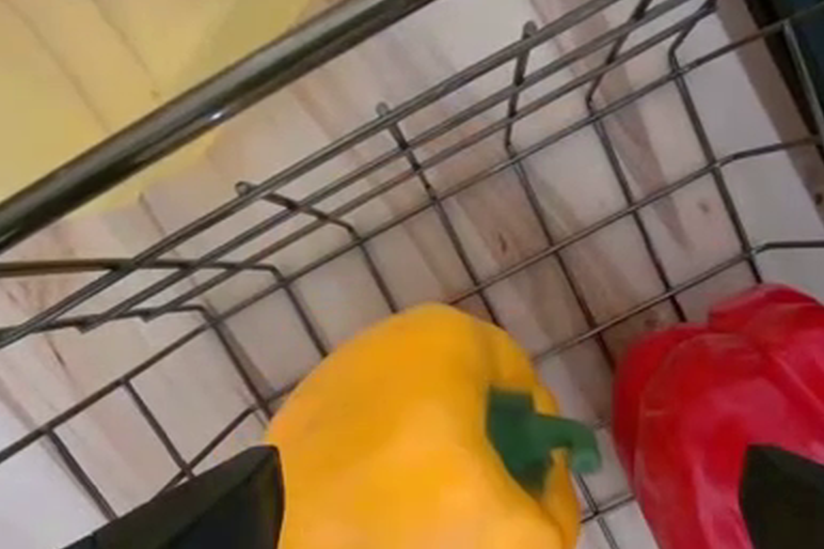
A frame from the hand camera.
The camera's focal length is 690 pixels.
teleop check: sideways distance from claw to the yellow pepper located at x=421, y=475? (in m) It's 0.016 m to the left.
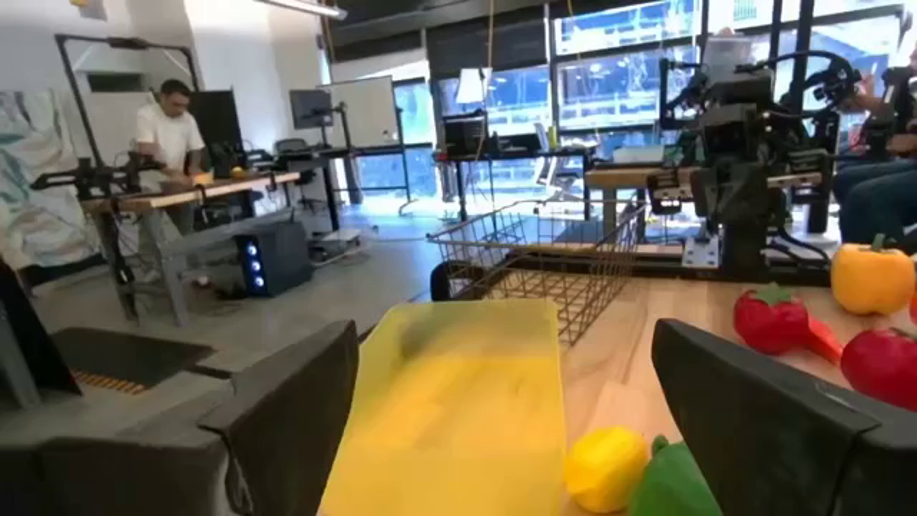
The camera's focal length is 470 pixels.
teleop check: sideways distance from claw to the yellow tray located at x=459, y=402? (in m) It's 0.015 m to the left.
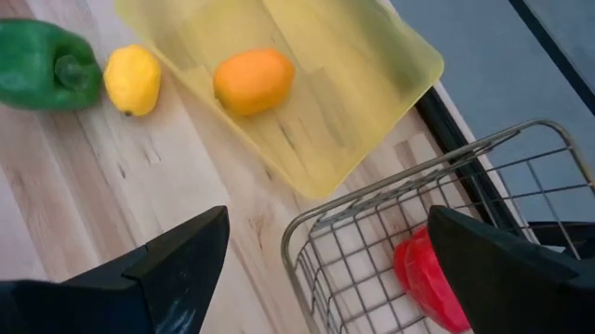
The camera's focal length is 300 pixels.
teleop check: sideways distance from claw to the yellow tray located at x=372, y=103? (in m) It's 0.067 m to the right.
